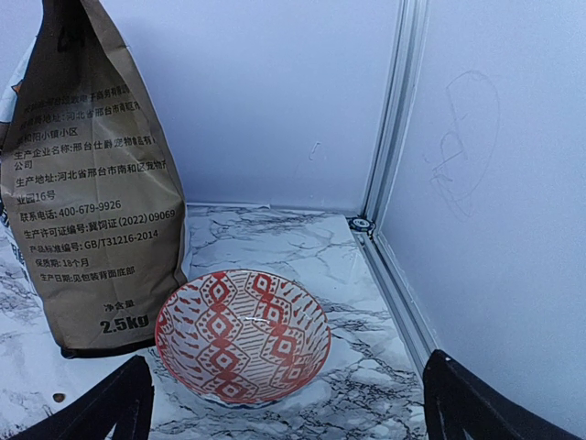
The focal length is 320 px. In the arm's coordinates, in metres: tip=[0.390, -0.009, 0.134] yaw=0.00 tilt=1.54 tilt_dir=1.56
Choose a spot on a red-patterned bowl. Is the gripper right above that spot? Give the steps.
Red-patterned bowl: pixel (243, 336)
Going straight down, the gripper lands: below the image
Gap right in the image: about -0.024 m
Gap up in the image: about 0.114 m
Image right, in the arm's axes = (cos(yaw), sin(yaw)) = (cos(0.00), sin(0.00)) = (1.000, 0.000)
Image up, in the arm's axes = (-sin(yaw), cos(yaw)) = (0.000, 1.000)
Move = gap right * image right + gap up * image up = -0.024 * (1.000, 0.000) + 0.114 * (0.000, 1.000) = (-0.024, 0.114) m
Target = tip + move = (0.390, -0.009) + (-0.024, 0.114) = (0.366, 0.105) m
Distance to move = sqrt((-0.024)^2 + 0.114^2) = 0.116 m
Lined up (within 0.02 m)? 0.116 >= 0.02, so no
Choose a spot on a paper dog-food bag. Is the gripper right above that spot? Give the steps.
Paper dog-food bag: pixel (94, 205)
Going straight down, the gripper lands: below the image
Gap right in the image: about -0.118 m
Gap up in the image: about 0.094 m
Image right, in the arm's axes = (cos(yaw), sin(yaw)) = (cos(0.00), sin(0.00)) = (1.000, 0.000)
Image up, in the arm's axes = (-sin(yaw), cos(yaw)) = (0.000, 1.000)
Move = gap right * image right + gap up * image up = -0.118 * (1.000, 0.000) + 0.094 * (0.000, 1.000) = (-0.118, 0.094) m
Target = tip + move = (0.390, -0.009) + (-0.118, 0.094) = (0.272, 0.085) m
Distance to move = sqrt((-0.118)^2 + 0.094^2) = 0.151 m
Lined up (within 0.02 m)? 0.151 >= 0.02, so no
